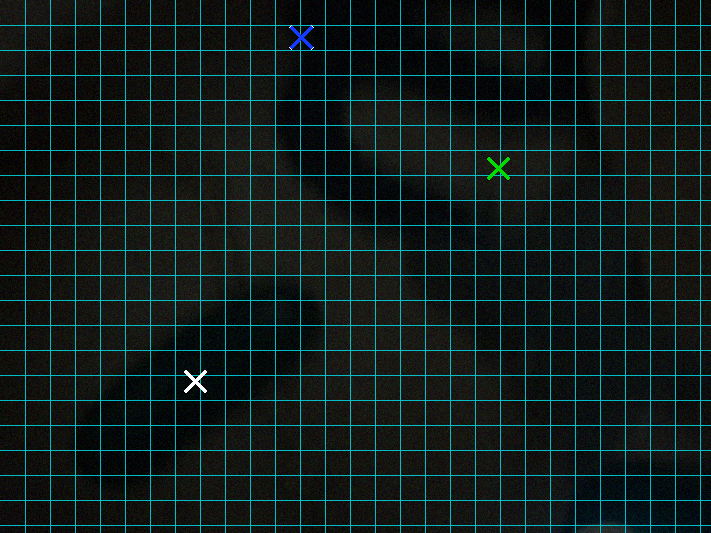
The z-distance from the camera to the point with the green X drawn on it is 9.0 inches.
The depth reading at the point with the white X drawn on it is 7.5 inches.
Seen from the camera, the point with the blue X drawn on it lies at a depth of 8.4 inches.
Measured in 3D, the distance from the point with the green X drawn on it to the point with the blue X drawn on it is 2.6 inches.
